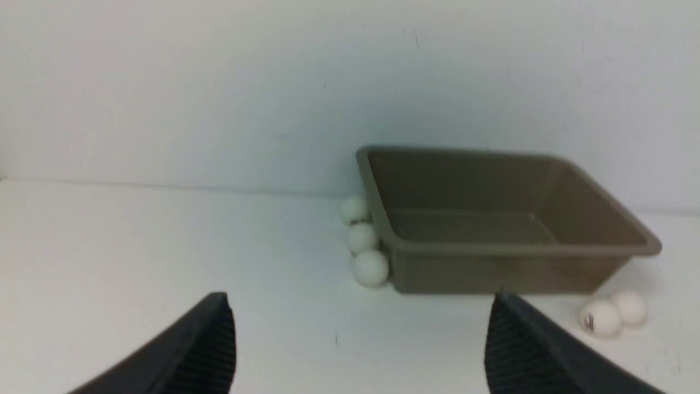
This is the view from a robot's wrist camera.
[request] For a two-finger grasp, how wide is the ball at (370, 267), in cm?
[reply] 3.8
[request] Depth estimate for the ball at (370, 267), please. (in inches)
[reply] 20.4
